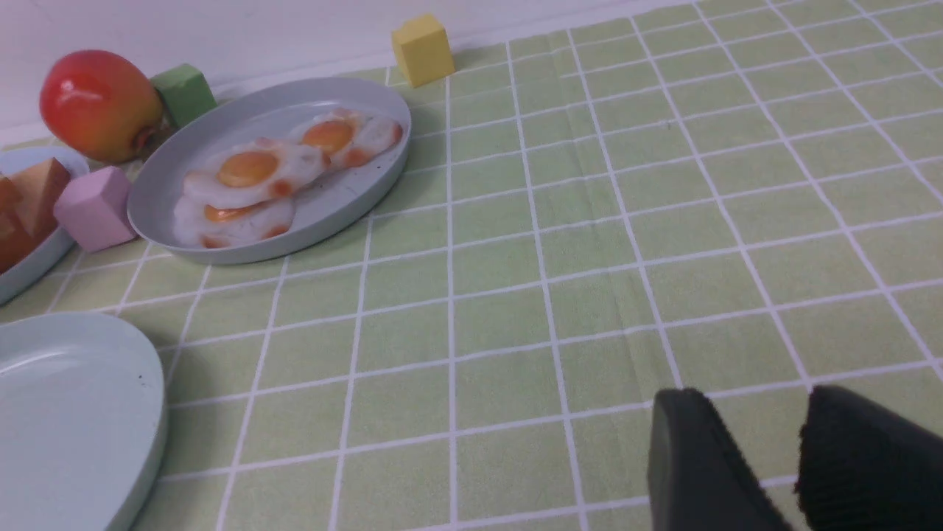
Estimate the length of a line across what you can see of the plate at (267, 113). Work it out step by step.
Real size: about 18.4 cm
Edge pixels: (132, 224), (410, 121)
Apparent size = sqrt((410 - 132)^2 + (224 - 121)^2) = 296 px
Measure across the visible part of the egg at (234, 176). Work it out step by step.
Real size: about 8.9 cm
Edge pixels: (182, 189), (326, 155)
Apparent size = sqrt((326 - 182)^2 + (189 - 155)^2) = 148 px
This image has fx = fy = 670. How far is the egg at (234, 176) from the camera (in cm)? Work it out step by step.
Depth = focal length * real size / apparent size = 670 * 8.9 / 148 = 40.3 cm
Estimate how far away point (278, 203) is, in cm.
41.2
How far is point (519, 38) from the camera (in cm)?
52.7
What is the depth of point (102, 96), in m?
0.458
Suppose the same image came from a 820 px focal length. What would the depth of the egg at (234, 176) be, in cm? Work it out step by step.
Depth = focal length * real size / apparent size = 820 * 8.9 / 148 = 49.3 cm
